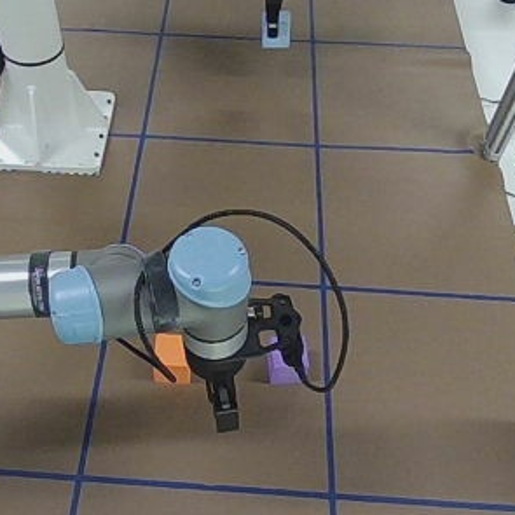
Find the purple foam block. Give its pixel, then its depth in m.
(283, 376), 1.100 m
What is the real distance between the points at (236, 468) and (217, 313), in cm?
48.3
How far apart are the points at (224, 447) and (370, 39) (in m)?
1.206
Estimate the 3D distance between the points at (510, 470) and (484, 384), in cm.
15.3
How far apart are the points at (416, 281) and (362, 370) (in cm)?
23.7
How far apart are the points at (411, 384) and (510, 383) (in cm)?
17.2
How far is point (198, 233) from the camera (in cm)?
60.9
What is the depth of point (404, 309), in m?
1.202
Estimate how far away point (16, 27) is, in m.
1.202
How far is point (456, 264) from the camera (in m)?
1.264
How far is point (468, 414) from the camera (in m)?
1.081
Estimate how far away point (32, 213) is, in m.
1.339
